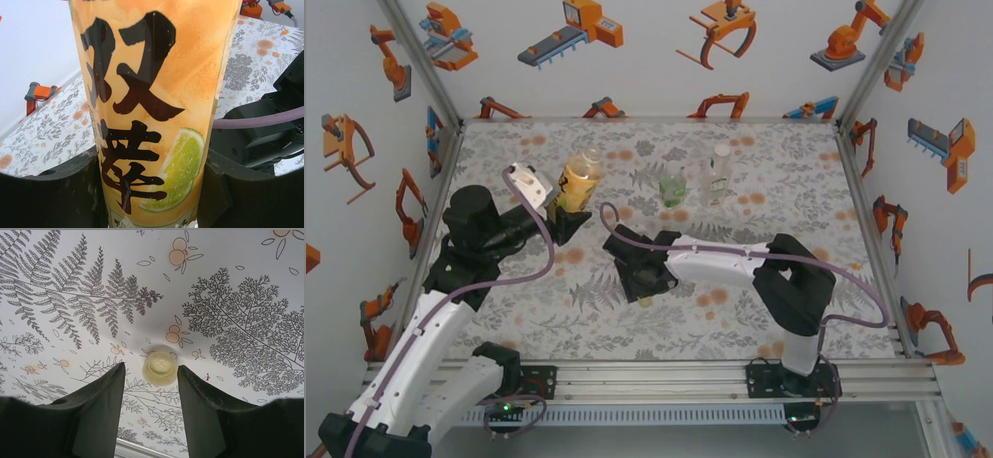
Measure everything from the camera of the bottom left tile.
**Question:** If I'm looking through this camera, how far away is the pale yellow cap located at [160, 369] in mm? Tell me briefly.
**Answer:** 160 mm, roughly.

**Question:** lateral delta fingertips to the pale yellow cap located at [160, 369]
Answer in mm. Tell me briefly.
**Answer:** Something like 8 mm right.

